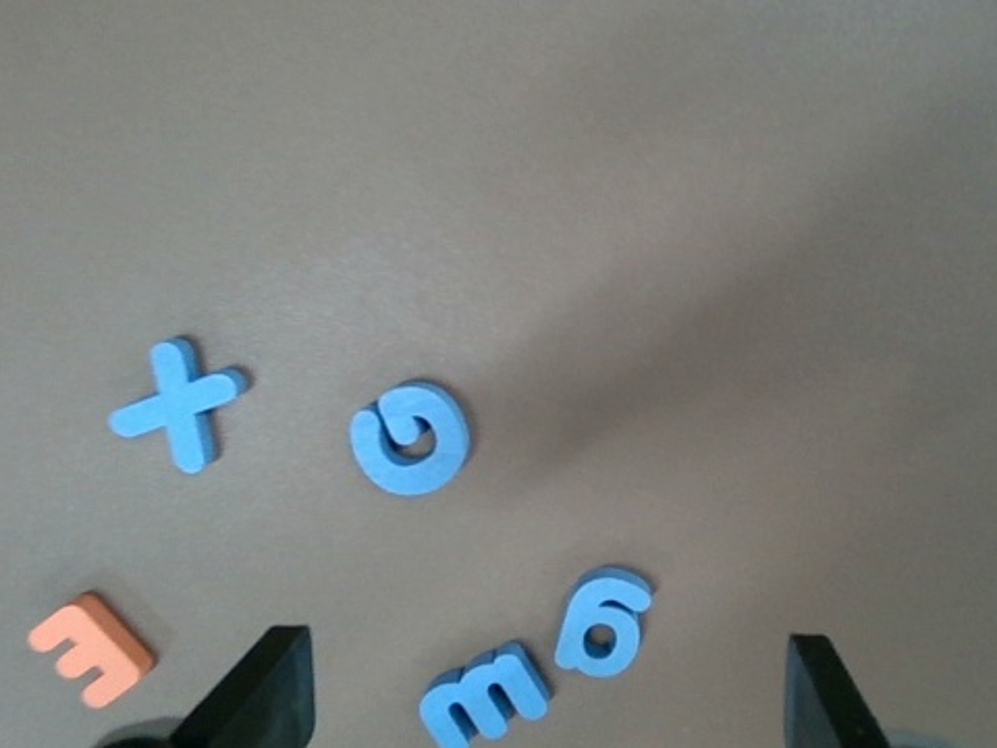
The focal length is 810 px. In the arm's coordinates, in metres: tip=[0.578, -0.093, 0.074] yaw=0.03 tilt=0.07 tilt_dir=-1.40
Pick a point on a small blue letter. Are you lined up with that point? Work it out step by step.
Small blue letter: at (609, 597)
Going straight down, the gripper lands at: (563, 533)
Offset right in the picture ~ 0.013 m
Offset up in the picture ~ -0.018 m
Picture right, in the arm's axes = (cos(yaw), sin(yaw)) = (cos(0.03), sin(0.03)) = (1.000, 0.030)
Picture up, in the arm's axes = (-sin(yaw), cos(yaw)) = (-0.030, 1.000)
Move = offset right * picture right + offset up * picture up = 0.013 * (1.000, 0.030) + (-0.018) * (-0.030, 1.000) = (0.014, -0.018) m
Goal = tip + move = (0.578, -0.093) + (0.014, -0.018) = (0.592, -0.111) m
Length of the move = sqrt(0.014**2 + (-0.018)**2) = 0.023 m
Lined up (within 0.02 m)? 0.023 >= 0.02, so no
